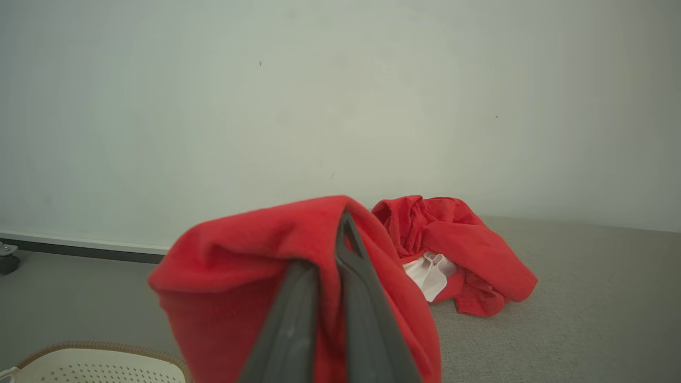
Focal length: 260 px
The surface at x=286, y=95 appears at a camera distance of fifty-eight centimetres.
The estimated depth of the surface at x=401, y=169 from the camera is sixty-six centimetres.
The camera sees the surface at x=196, y=107 at a depth of fifty-eight centimetres.
The surface at x=277, y=18 and the surface at x=169, y=149 differ in depth, and the closer of them is the surface at x=277, y=18.
In the real scene, the surface at x=169, y=149 and the surface at x=277, y=18 are separated by forty centimetres, point to point.
Measured point to point, the surface at x=286, y=95 and the surface at x=411, y=139 are thirty-one centimetres apart.
The distance from the surface at x=196, y=107 to the surface at x=401, y=169 is fifty-one centimetres.
The distance from the camera to the surface at x=613, y=50 is fifty-three centimetres.
